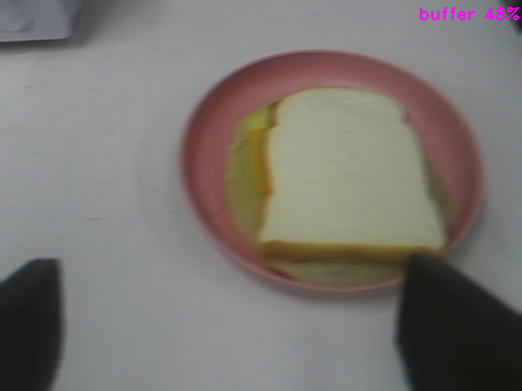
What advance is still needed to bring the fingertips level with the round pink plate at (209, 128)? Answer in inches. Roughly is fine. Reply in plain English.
Still 13 in.

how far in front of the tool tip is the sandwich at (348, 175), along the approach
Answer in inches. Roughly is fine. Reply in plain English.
Still 9 in.

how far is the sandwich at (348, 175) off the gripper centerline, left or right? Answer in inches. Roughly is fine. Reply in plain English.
It's 3 in right.

